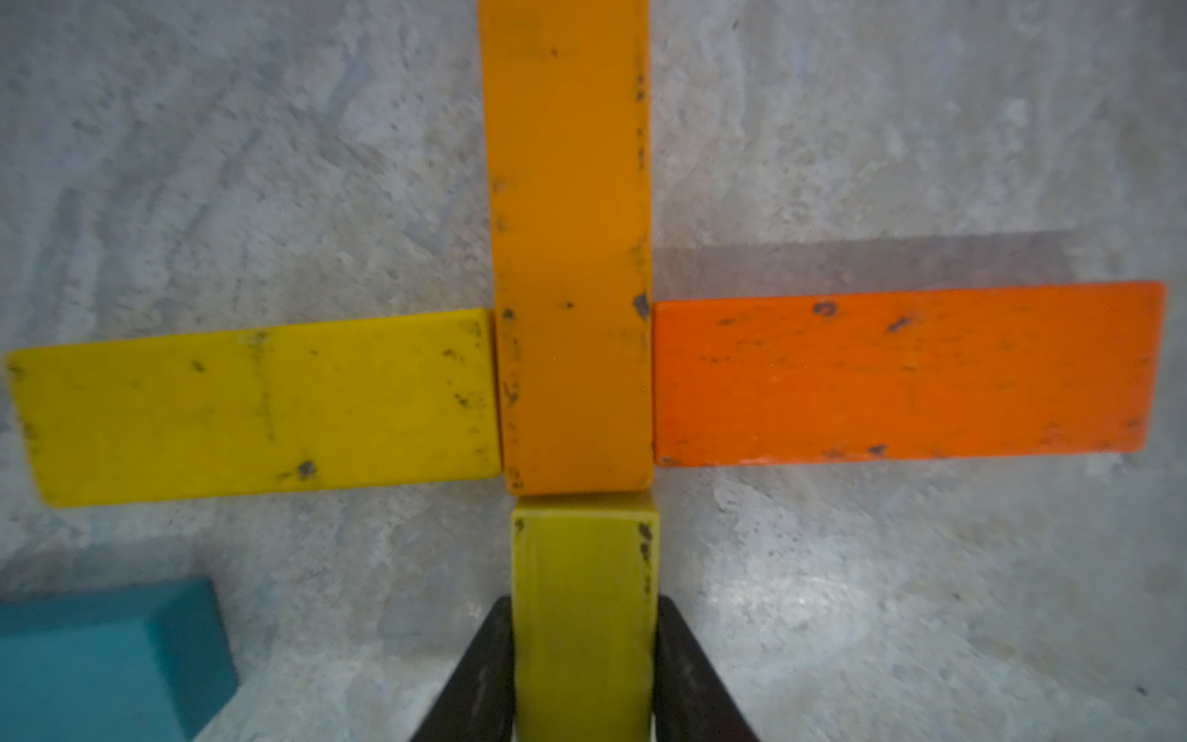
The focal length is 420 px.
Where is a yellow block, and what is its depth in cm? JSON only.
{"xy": [256, 405], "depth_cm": 7.5}
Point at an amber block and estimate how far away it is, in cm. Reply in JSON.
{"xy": [567, 243], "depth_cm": 7.1}
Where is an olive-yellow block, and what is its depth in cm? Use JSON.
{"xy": [580, 552], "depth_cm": 7.7}
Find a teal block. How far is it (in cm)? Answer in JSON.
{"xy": [96, 655], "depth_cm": 8.3}
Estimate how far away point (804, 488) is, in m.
0.091
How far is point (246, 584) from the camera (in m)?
0.097
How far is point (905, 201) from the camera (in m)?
0.083
